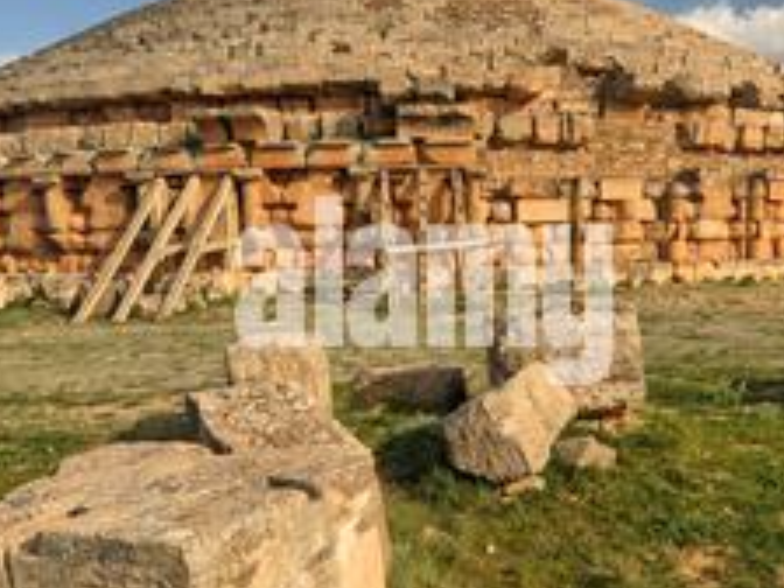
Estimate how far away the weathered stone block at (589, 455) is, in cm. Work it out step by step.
Edge pixels: (553, 453), (617, 452)
Real size ≈ 36.0 cm
Size in pixels = √((617 - 553)² + (453 - 452)²) = 64 px
Focal length ≈ 840 px
Depth = focal length · real size / size in pixels = 840 · 36.0 / 64 = 472.5 cm
